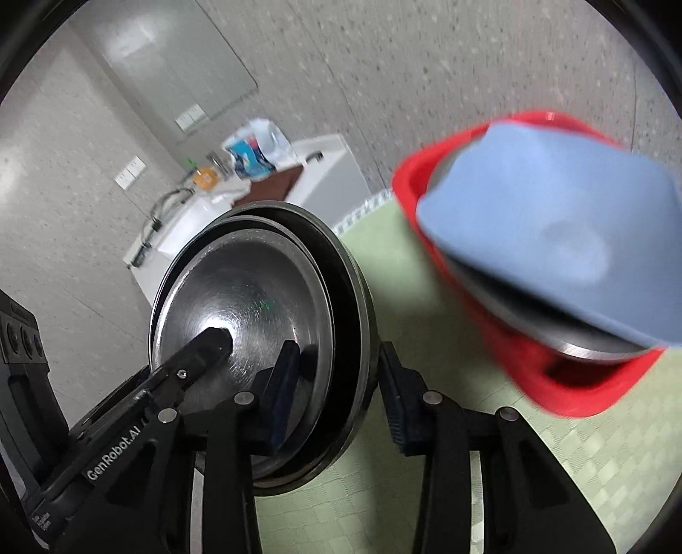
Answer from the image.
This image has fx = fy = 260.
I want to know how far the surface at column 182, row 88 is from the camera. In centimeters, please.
Roughly 60.8 centimeters from the viewpoint.
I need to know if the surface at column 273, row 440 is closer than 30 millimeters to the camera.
No.
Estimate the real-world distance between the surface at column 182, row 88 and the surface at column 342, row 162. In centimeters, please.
Estimated: 68.2 centimeters.
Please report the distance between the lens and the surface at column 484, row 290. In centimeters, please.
About 10.0 centimeters.
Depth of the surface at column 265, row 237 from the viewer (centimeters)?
13.9 centimeters or so.
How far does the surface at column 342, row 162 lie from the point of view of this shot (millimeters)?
The surface at column 342, row 162 sits about 593 millimeters away.
